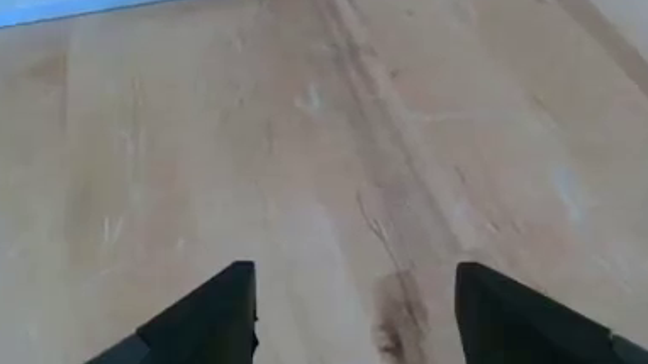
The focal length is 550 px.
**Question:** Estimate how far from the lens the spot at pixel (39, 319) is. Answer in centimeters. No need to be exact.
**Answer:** Its depth is about 17 cm.

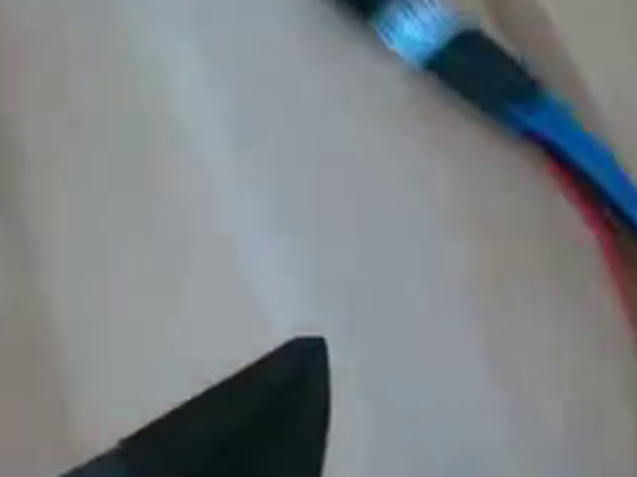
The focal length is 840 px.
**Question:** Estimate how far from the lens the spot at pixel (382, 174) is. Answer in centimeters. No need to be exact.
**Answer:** Its depth is about 17 cm.

